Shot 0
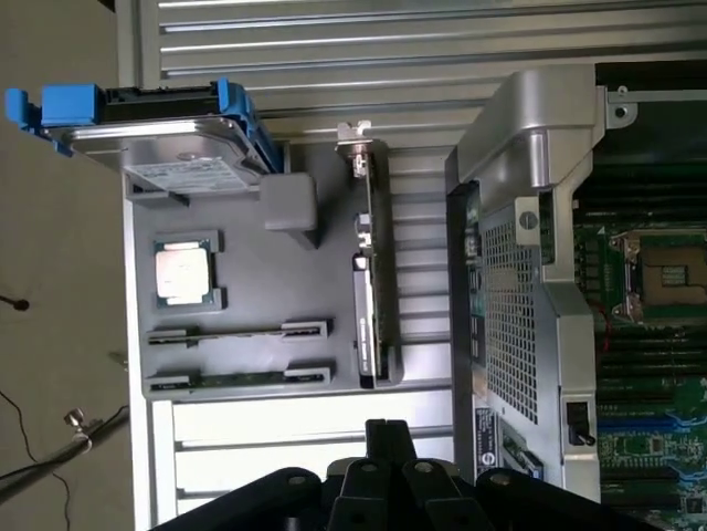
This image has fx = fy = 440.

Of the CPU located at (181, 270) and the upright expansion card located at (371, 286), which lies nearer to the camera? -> upright expansion card
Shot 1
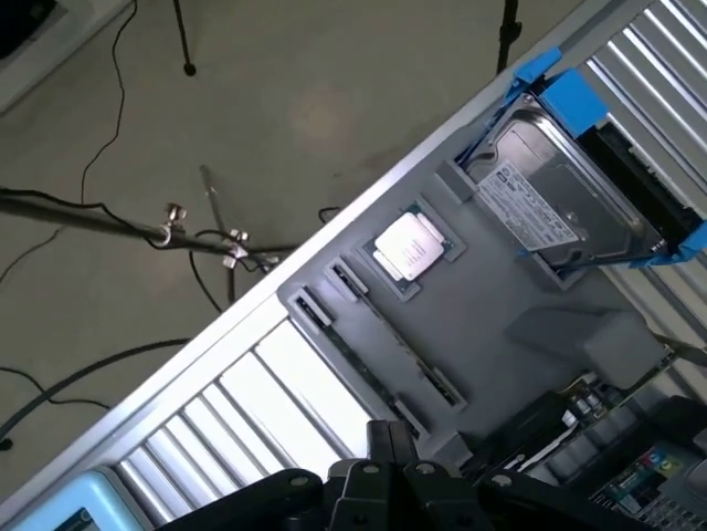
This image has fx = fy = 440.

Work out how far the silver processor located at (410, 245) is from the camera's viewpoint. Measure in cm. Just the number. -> 33.0
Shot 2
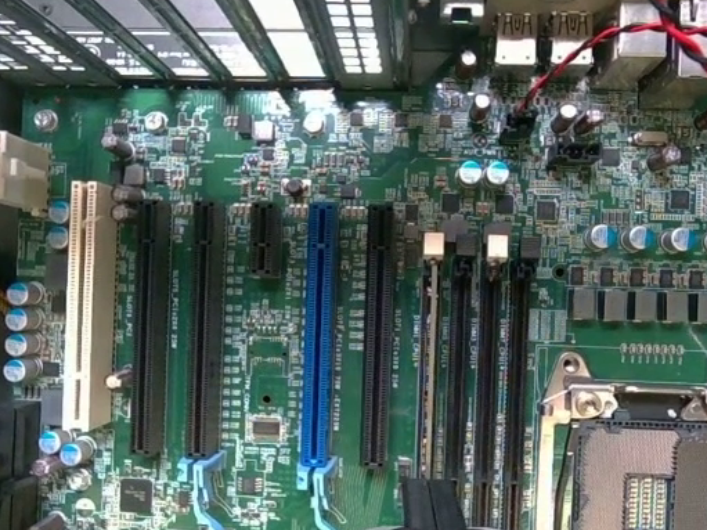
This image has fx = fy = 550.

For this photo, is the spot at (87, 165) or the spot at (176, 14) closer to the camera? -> spot at (176, 14)
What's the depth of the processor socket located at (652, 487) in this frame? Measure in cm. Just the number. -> 17.8
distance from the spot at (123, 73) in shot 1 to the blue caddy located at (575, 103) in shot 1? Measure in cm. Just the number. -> 137.8
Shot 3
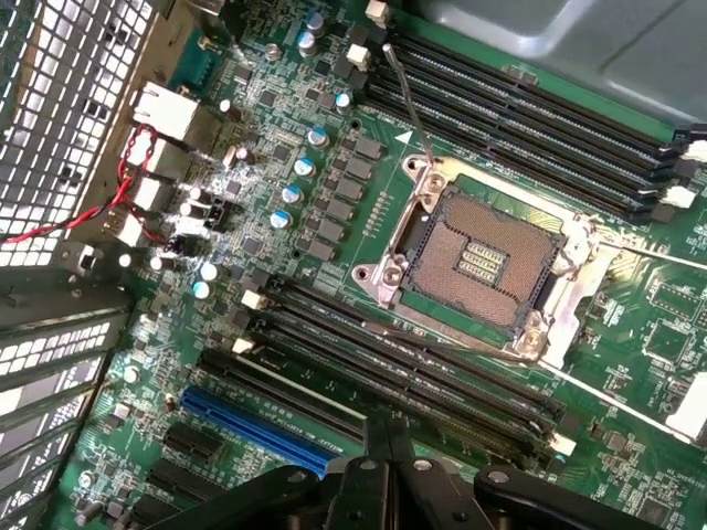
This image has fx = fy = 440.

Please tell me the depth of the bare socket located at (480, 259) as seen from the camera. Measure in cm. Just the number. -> 20.1
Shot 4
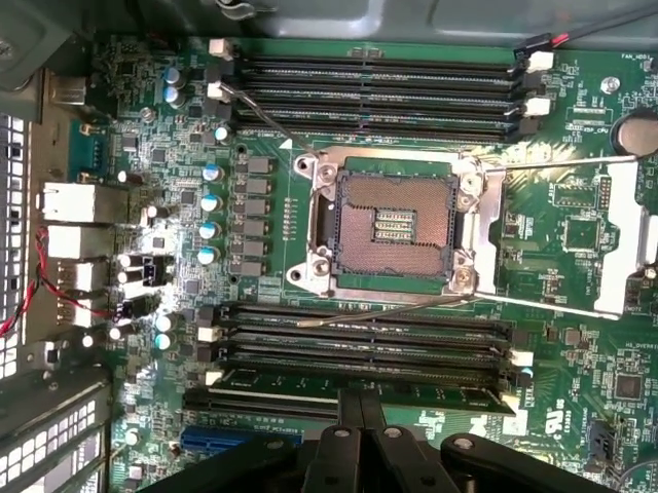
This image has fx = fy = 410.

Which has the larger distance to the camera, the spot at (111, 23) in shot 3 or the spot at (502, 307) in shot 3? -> spot at (502, 307) in shot 3
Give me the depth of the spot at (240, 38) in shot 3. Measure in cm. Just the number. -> 20.5
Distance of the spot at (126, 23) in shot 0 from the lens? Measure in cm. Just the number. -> 37.8
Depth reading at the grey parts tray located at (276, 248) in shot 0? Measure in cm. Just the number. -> 36.3
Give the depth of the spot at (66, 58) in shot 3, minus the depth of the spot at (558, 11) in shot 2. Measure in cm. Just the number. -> -3.3
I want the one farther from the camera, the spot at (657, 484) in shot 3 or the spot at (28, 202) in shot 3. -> spot at (657, 484) in shot 3
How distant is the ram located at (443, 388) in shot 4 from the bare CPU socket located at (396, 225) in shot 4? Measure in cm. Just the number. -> 8.3
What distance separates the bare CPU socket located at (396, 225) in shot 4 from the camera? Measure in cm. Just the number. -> 20.2
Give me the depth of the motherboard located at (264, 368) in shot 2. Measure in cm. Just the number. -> 19.7
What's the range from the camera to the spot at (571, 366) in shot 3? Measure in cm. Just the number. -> 20.0
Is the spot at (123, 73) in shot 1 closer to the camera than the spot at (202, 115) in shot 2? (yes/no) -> No
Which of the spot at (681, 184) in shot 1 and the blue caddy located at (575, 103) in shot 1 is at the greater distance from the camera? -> spot at (681, 184) in shot 1
